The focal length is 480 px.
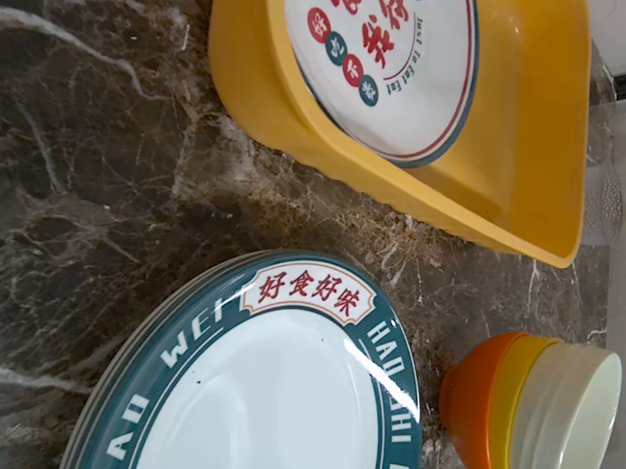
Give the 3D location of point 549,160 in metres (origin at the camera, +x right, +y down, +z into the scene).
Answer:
(0.215, -0.063, 0.420)

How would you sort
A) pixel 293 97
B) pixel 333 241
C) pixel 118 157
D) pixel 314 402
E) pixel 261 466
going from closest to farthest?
pixel 293 97
pixel 118 157
pixel 261 466
pixel 314 402
pixel 333 241

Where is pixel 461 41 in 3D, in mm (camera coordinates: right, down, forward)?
(110, -132, 343)

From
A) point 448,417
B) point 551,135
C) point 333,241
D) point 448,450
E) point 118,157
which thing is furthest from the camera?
point 551,135

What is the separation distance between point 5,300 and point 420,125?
247 mm

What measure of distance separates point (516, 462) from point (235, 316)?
0.683 ft

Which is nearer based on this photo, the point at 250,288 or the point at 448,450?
the point at 250,288

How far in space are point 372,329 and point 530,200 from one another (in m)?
0.240

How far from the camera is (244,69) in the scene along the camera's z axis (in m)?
0.192

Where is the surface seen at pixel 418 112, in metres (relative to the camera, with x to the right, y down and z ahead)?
(0.072, -0.077, 0.318)

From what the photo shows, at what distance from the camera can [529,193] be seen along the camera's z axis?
1.404 feet

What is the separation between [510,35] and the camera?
44.2 cm

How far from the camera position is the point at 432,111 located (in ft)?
1.062

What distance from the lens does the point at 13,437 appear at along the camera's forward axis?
176 millimetres

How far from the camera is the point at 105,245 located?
199 mm

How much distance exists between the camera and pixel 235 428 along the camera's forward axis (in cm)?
22.6

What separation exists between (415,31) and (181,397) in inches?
10.34

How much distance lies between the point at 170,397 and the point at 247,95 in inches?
4.68

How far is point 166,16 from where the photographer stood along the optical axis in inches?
8.59

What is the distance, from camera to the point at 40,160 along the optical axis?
183mm

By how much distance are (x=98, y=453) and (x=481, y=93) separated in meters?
0.382

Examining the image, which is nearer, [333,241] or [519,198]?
[333,241]

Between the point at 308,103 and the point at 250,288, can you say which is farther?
the point at 250,288
